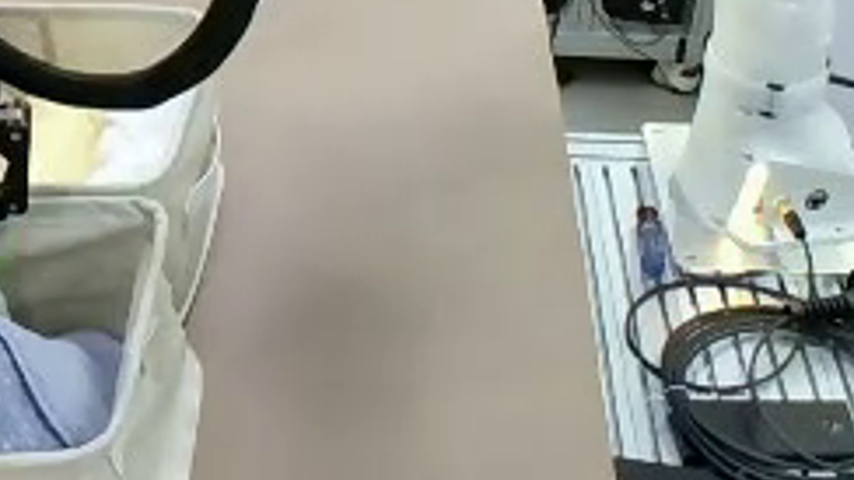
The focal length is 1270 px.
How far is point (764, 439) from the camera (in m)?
0.962
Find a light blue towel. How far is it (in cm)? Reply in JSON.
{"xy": [19, 394], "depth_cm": 58.9}
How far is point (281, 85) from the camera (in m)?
1.101
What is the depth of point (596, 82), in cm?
287.1
